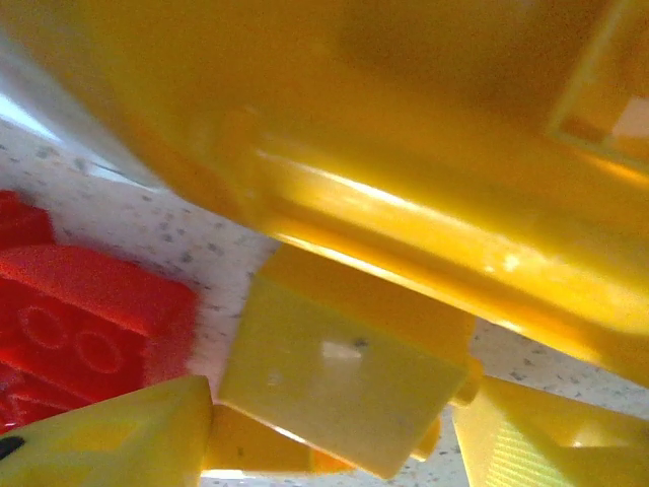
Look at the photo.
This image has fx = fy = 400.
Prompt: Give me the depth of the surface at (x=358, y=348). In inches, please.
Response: It's about 2.6 inches away.

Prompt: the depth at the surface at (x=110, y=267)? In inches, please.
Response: The depth is 4.1 inches.

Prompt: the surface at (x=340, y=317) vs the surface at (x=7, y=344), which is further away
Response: The surface at (x=7, y=344), I'd say.

